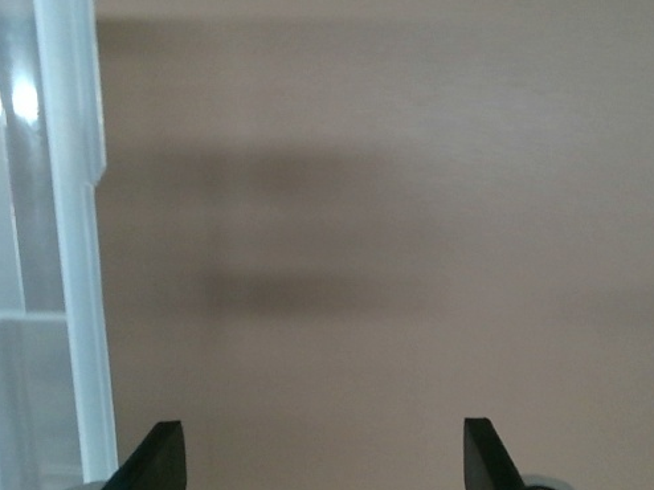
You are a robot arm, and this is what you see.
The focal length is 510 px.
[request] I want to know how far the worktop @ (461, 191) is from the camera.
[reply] 34.9 centimetres
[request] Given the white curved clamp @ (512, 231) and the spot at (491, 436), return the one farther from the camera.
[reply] I can't see the white curved clamp here.
